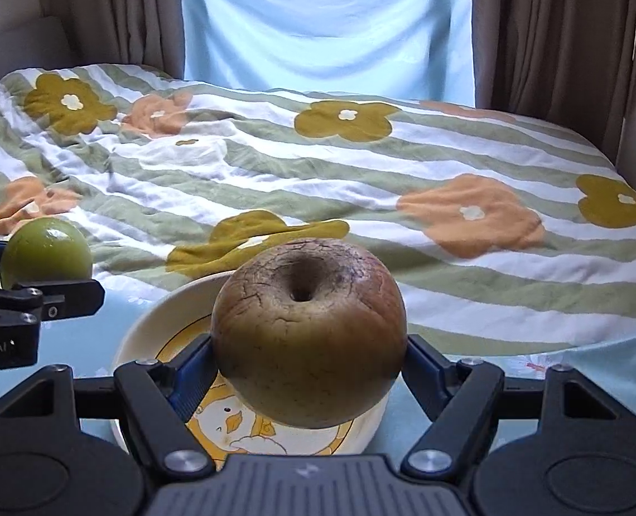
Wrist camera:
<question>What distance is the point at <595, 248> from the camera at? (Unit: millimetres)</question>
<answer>645 mm</answer>
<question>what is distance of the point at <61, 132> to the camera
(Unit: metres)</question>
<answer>0.993 m</answer>
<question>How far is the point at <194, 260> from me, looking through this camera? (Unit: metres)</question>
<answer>0.684 m</answer>
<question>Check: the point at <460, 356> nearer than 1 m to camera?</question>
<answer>Yep</answer>
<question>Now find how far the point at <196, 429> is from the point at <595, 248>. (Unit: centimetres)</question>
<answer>72.1 cm</answer>
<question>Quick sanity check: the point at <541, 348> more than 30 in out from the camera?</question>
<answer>Nope</answer>
